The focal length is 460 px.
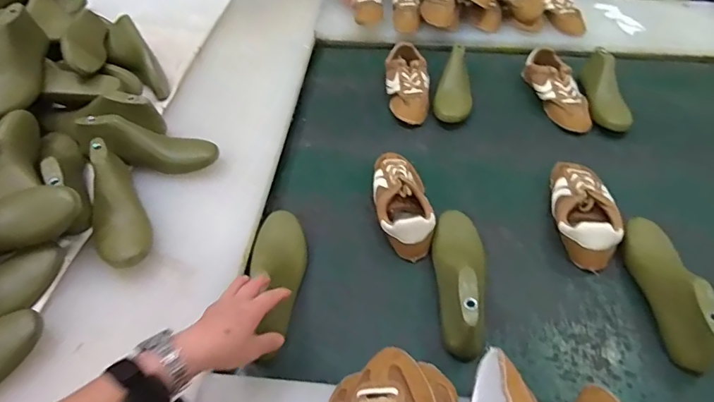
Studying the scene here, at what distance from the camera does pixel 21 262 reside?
59.6 centimetres

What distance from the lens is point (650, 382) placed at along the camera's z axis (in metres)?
0.571

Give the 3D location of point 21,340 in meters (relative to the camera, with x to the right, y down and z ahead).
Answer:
(-0.389, 0.162, 0.539)

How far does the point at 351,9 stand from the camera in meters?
1.120

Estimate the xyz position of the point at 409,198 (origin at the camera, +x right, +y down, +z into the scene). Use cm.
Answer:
(8.4, -0.4, 74.4)

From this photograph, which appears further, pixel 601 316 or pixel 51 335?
pixel 601 316

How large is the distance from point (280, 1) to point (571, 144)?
2.676ft

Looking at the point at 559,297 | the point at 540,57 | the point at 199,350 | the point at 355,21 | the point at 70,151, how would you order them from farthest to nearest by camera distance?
the point at 355,21, the point at 540,57, the point at 70,151, the point at 559,297, the point at 199,350

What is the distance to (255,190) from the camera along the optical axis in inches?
29.68

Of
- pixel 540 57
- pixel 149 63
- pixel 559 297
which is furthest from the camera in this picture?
pixel 540 57

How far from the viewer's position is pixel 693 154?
0.845m

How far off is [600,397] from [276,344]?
1.103ft

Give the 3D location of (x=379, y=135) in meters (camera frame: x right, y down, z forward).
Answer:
(0.043, -0.129, 0.909)

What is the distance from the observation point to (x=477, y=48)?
1.135 metres

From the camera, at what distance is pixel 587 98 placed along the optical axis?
3.089 ft

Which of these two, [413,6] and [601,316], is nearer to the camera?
[601,316]

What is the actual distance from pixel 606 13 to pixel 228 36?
0.934 m

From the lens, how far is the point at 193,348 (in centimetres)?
41.8

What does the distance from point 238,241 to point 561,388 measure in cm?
47.4

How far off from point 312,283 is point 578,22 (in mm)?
905

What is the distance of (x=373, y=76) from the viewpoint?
1023 mm

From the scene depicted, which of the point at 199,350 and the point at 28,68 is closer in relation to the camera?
the point at 199,350

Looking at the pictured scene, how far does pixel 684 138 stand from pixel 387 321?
0.682m
